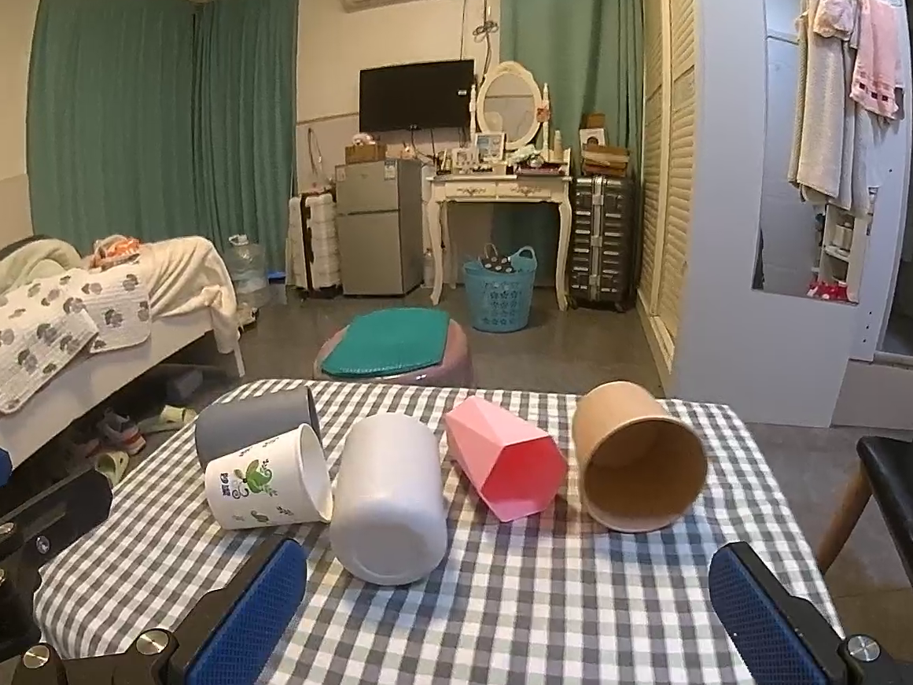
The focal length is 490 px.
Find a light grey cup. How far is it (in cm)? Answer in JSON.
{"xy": [390, 533], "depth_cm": 25.3}
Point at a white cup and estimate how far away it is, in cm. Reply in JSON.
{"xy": [276, 480], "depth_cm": 28.5}
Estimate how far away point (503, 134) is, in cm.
244.8
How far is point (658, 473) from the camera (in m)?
0.35
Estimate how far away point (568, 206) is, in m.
2.26
